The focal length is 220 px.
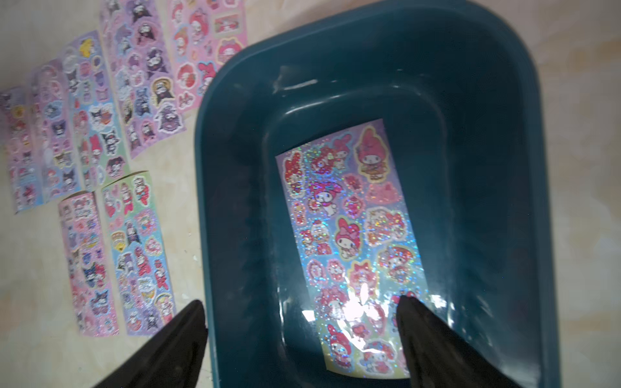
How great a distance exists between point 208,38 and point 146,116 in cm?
10.4

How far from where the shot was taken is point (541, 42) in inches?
4.99

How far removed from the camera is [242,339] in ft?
0.493

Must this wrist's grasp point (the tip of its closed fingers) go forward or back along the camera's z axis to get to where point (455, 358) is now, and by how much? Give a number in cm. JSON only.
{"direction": "back", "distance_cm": 3.1}

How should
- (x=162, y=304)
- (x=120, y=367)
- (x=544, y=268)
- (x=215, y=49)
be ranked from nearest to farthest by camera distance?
(x=120, y=367) < (x=544, y=268) < (x=215, y=49) < (x=162, y=304)

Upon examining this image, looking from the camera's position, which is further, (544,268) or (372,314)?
(372,314)

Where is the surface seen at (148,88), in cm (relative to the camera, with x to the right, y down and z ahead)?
(-16.5, -9.7, 23.2)

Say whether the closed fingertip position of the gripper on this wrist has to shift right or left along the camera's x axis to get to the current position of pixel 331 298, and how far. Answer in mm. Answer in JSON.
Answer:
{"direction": "right", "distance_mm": 21}

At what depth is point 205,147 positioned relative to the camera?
0.454 feet

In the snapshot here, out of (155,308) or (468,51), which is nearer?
(468,51)

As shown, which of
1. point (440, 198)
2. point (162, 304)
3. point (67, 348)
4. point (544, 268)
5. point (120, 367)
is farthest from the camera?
point (67, 348)

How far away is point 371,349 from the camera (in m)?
0.159

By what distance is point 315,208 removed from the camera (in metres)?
0.167

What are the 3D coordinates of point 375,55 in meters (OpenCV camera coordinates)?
(0.041, -0.068, 0.121)

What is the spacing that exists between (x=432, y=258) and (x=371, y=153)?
0.252 feet

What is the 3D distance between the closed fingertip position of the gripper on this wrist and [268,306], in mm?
97

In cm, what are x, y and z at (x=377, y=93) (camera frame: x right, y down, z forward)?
(5.1, -6.0, 14.9)

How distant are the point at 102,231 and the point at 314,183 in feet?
0.934

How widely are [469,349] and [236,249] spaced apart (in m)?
0.132

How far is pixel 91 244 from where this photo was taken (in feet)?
0.919

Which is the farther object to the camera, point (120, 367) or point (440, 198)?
point (440, 198)

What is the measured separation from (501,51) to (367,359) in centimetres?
18.6

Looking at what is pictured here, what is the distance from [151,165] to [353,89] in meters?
0.222

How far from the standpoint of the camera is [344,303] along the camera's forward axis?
0.163 m

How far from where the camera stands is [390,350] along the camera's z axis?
15.6cm

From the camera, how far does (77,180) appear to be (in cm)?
28.2

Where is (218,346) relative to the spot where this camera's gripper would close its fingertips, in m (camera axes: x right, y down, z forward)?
(-0.052, 0.040, 0.038)
